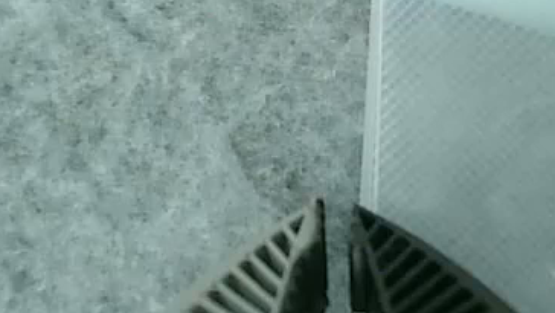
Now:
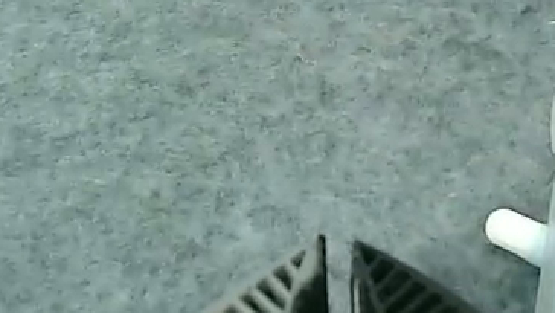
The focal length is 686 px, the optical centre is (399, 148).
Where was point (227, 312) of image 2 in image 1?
on the gripper
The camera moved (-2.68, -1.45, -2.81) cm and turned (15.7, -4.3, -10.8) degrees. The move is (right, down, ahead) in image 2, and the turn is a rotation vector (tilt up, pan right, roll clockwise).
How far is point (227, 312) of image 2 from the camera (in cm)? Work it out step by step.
Same point in image 1: it moves with the camera, so can't triangulate
Depth ≈ 10.6 cm
